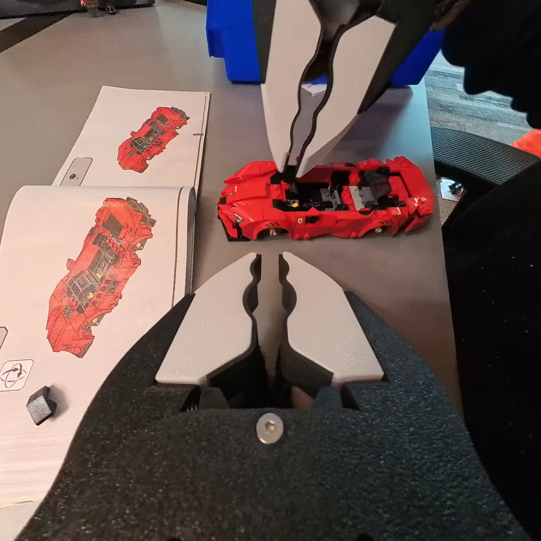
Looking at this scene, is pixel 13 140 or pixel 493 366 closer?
pixel 493 366

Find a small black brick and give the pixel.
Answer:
(290, 171)

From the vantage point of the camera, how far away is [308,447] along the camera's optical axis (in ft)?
0.153

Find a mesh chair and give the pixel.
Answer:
[468, 157]

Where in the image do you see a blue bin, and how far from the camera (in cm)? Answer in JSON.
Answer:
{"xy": [231, 43], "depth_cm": 25.9}

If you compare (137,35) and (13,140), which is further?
(137,35)

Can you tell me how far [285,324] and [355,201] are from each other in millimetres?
157

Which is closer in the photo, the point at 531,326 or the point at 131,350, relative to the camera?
the point at 131,350

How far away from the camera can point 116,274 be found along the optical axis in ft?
0.519

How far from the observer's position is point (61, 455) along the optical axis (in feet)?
0.388

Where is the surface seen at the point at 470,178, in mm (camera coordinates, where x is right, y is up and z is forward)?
(265, 122, 300)

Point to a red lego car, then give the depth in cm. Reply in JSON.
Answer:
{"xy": [322, 216], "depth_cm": 17.1}

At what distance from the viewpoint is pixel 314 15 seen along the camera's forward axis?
0.121 meters

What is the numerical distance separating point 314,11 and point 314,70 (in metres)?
0.045

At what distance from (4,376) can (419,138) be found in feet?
1.377

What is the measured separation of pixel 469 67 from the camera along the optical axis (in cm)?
20.2

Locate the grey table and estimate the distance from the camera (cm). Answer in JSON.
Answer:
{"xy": [117, 58], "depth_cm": 31.1}

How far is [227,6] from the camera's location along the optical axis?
0.761ft

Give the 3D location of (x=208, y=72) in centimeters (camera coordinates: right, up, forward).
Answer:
(-8.4, 27.1, 31.0)

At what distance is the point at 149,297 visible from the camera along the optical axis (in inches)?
6.11

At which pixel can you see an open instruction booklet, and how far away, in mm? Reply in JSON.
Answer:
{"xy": [88, 263], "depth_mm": 159}

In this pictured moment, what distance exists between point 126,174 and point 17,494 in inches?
8.82

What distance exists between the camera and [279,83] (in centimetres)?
13.9
